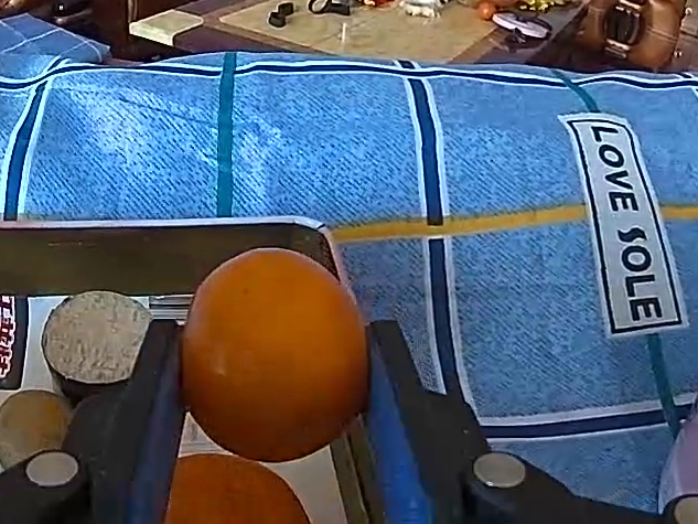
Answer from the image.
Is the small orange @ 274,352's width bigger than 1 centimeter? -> yes
